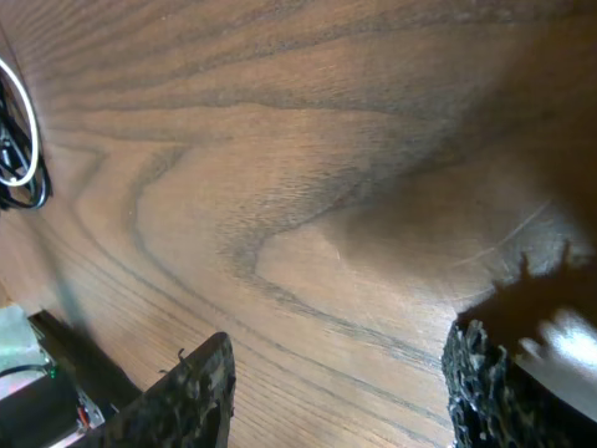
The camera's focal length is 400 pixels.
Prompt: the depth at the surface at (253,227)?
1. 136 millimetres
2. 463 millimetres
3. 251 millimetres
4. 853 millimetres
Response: 1. 136 millimetres

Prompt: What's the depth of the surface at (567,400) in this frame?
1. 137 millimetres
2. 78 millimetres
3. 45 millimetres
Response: 2. 78 millimetres

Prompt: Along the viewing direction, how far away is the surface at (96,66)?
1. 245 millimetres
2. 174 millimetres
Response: 2. 174 millimetres

